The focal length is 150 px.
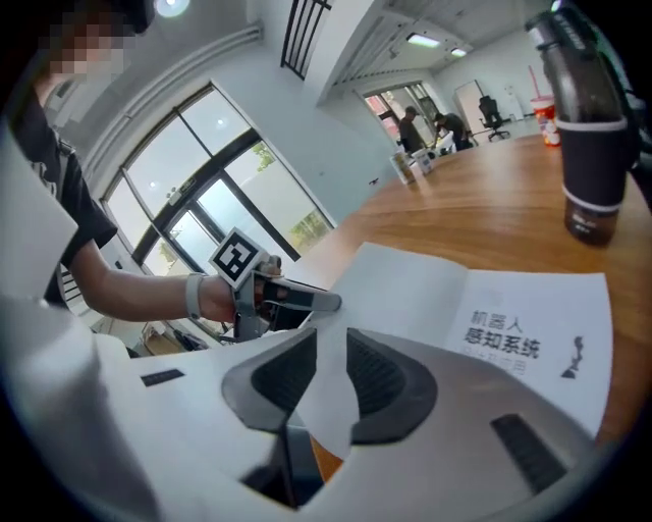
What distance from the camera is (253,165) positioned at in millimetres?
2483

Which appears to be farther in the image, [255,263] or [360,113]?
[360,113]

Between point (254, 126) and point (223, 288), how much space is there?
3.351 m

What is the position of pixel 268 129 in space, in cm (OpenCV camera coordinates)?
(-107.0, -218.3, 217.3)

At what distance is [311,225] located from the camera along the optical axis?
10.065ft

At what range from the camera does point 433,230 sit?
29.3 centimetres

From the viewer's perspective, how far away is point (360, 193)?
2885 millimetres

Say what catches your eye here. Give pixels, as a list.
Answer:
- book (520,324)

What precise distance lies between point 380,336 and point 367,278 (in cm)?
14.7

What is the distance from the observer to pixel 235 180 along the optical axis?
242.6 cm

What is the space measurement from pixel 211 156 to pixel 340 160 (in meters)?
2.449

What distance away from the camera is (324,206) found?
2.748 meters

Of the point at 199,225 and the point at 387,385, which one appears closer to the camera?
the point at 387,385

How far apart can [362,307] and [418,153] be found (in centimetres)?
70.6

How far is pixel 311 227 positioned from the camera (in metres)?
3.075

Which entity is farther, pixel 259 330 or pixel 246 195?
pixel 246 195

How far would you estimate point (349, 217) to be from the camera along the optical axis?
2.666 feet

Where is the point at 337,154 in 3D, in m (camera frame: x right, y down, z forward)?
(0.162, -1.883, 2.617)
